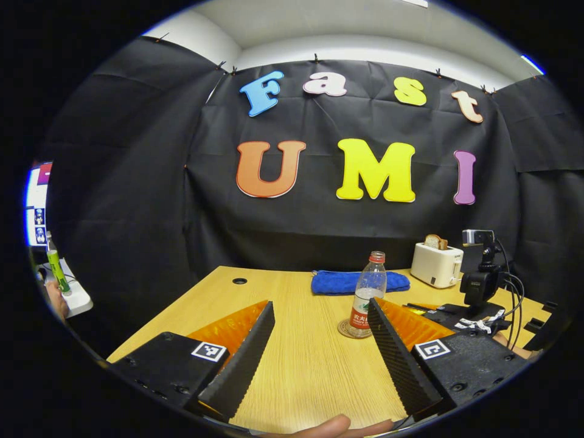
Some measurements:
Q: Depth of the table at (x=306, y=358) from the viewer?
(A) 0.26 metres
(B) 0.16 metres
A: (A) 0.26 metres
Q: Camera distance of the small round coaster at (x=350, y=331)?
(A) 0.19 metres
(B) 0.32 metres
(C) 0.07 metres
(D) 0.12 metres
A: (B) 0.32 metres
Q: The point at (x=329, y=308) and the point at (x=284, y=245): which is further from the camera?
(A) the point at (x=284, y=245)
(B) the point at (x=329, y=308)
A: (A) the point at (x=284, y=245)
